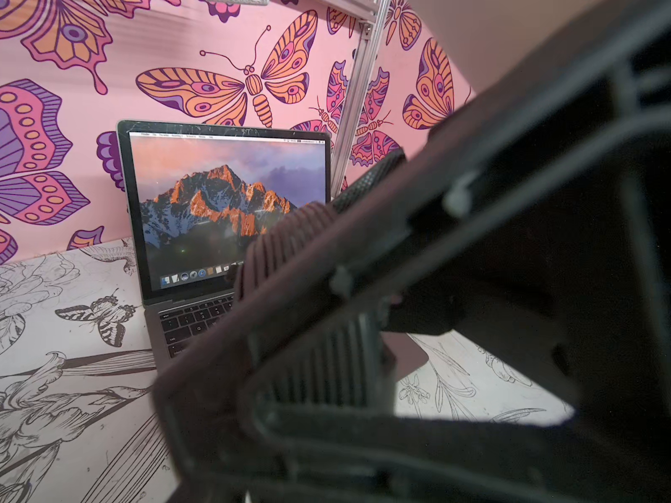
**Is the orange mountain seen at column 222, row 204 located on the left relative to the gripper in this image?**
yes

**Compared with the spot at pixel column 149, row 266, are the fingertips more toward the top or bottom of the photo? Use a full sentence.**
The fingertips are closer to the bottom edge than the spot at pixel column 149, row 266.

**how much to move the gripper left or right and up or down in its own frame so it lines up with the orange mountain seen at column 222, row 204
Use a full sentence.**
Move the gripper 100 millimeters to the left and 35 millimeters down.

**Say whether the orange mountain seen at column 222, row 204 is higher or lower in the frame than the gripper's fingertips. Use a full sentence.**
In the frame, the orange mountain seen at column 222, row 204 appears higher than the gripper's fingertips.

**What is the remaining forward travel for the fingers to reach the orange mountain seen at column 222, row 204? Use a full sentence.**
Projected onto the approach axis, the distance from the fingertips to the orange mountain seen at column 222, row 204 comes to 296 millimeters.

